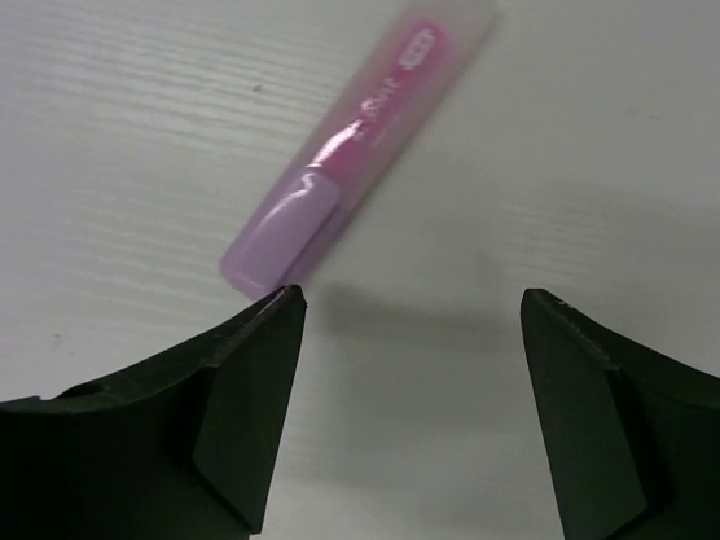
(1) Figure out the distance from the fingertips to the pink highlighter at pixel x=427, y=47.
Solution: 7.7 cm
